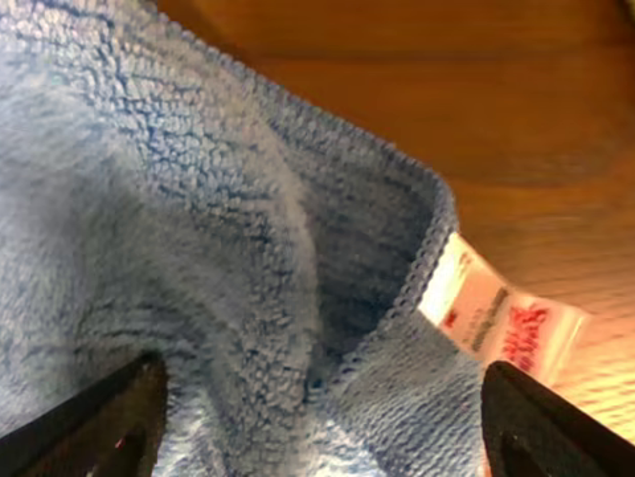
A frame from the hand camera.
Ranking pixel 136,21 and pixel 533,215 by distance from the camera, which comes out farther? Tell me briefly.

Pixel 533,215 is the farther one.

Ranking pixel 245,294 and pixel 512,251 by distance from the camera, which comes out farther? Tell me briefly.

Pixel 512,251 is the farther one.

Ranking pixel 211,351 and pixel 580,213 by distance from the camera, which comes out farther? Tell me briefly.

Pixel 580,213 is the farther one.

How far off is pixel 607,49 from whoever took this picture in centimeters? Tell me briefly.

13.1 centimeters from the camera.

Quick check: how far is pixel 512,251 from pixel 211,351 in centimeters? Tell me briefly.

Roughly 8.9 centimeters.

